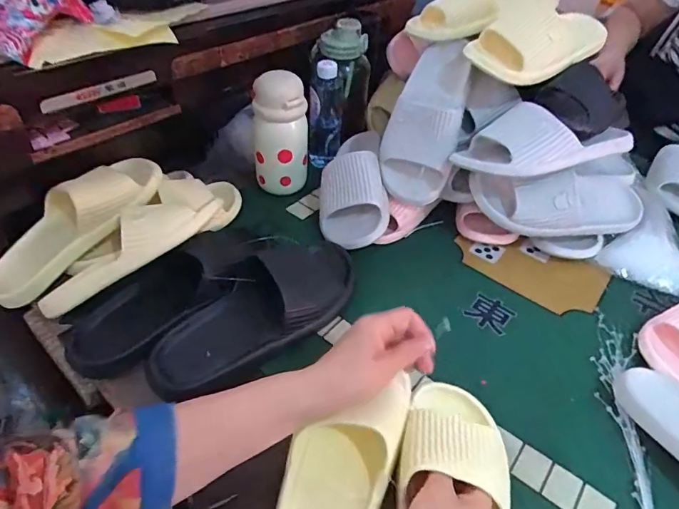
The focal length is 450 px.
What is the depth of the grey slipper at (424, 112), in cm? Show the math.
Opposite edges: (448, 41), (403, 201)
Physical size across the line of sight ≈ 24.8 cm
Apparent size = √((448 - 403)² + (201 - 41)²) = 166 px
Depth = focal length · physical size / apparent size = 450 · 24.8 / 166 = 67.2 cm
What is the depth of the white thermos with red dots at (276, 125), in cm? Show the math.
Opposite edges: (279, 69), (282, 195)
Physical size across the line of sight ≈ 19.4 cm
Apparent size = √((282 - 279)² + (195 - 69)²) = 126 px
Depth = focal length · physical size / apparent size = 450 · 19.4 / 126 = 69.3 cm
